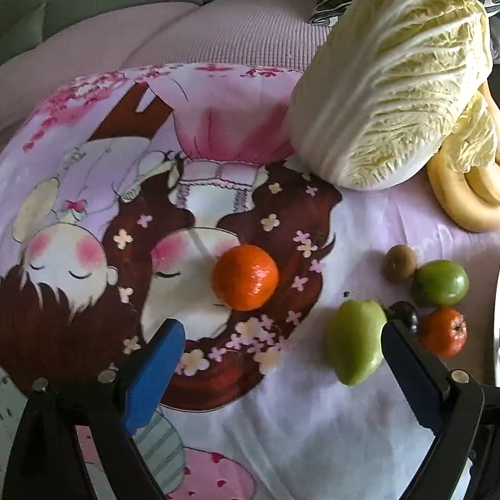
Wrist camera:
Am I right that the tangerine at (245, 274) is wider than 4 inches?
A) Yes B) No
Answer: B
depth of the tangerine at (245, 274)
A) 3.8 inches B) 5.7 inches
Answer: B
Estimate the camera's range to the oval green fruit at (440, 284).
A) 6.3 inches B) 11.0 inches
Answer: A
